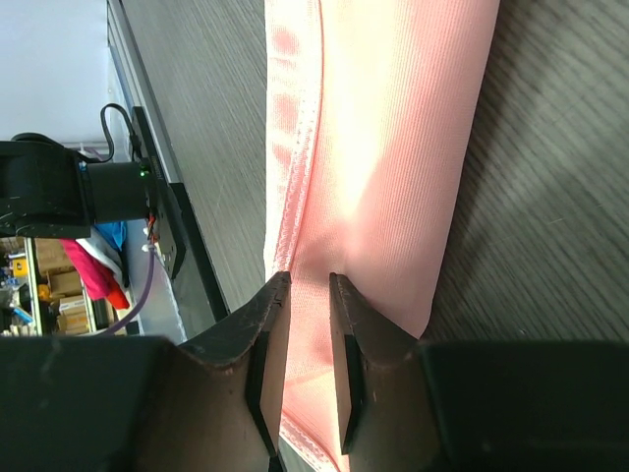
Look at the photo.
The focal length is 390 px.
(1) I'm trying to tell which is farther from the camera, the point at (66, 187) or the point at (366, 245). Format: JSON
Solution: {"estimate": "point at (66, 187)"}
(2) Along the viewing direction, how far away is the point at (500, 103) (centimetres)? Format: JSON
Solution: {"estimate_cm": 9.1}
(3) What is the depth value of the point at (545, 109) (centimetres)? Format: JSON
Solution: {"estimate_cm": 8.3}
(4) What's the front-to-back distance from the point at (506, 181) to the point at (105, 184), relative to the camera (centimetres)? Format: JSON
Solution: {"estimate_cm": 28.2}
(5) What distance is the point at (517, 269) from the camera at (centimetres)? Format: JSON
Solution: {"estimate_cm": 9.4}
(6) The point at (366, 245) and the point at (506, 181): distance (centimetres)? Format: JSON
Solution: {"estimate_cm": 4.6}
